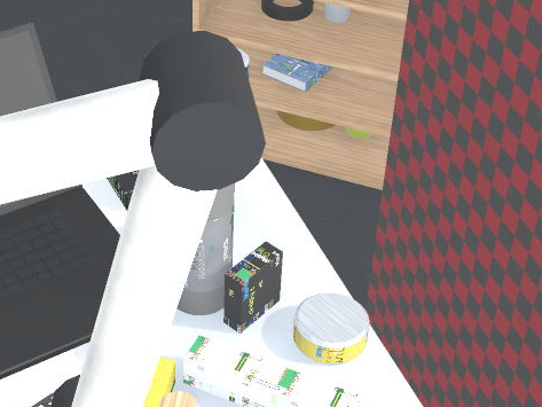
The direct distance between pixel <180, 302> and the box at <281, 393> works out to 0.2 metres.
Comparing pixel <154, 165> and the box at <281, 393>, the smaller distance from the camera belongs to pixel <154, 165>.
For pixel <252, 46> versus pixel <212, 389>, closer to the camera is pixel <212, 389>.
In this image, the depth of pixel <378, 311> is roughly 2.2 metres.
